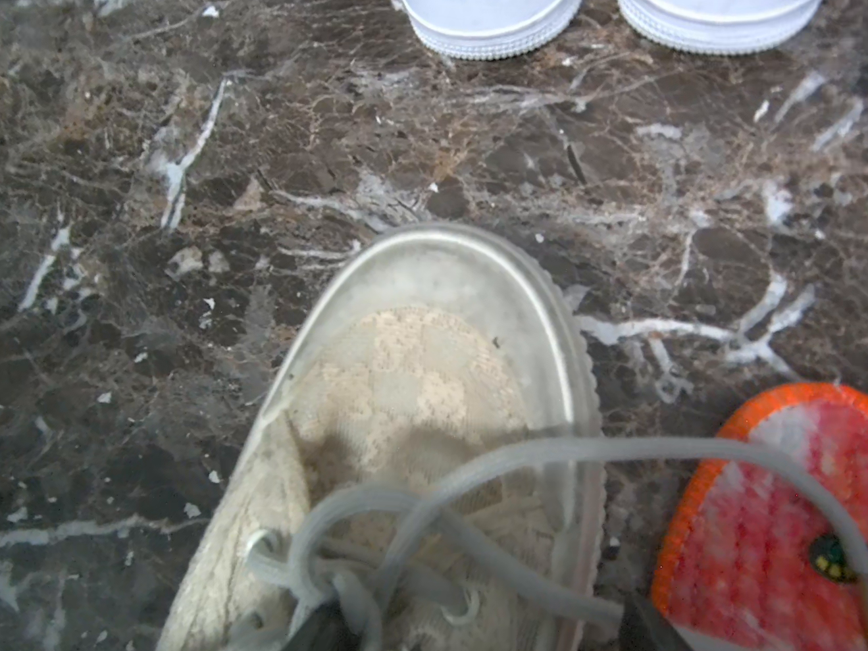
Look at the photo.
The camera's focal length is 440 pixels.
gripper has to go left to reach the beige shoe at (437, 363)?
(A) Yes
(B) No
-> (A) Yes
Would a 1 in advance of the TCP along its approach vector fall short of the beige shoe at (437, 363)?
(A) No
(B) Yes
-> (B) Yes
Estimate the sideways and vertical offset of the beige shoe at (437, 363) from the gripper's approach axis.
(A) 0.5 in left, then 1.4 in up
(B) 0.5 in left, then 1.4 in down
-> (A) 0.5 in left, then 1.4 in up
